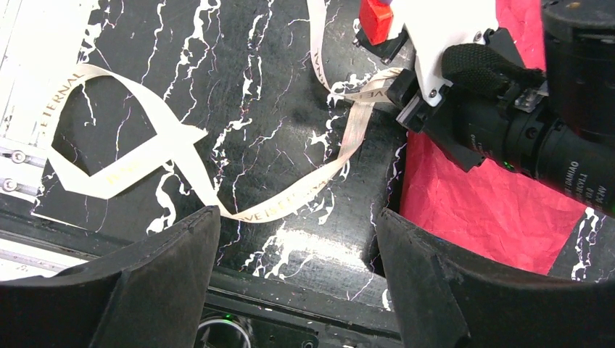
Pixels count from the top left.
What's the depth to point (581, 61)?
4.1 in
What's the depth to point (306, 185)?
12.2 in
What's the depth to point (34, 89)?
11.8 in
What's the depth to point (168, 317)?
3.7 in
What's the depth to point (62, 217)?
11.8 in
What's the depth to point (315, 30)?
12.5 in
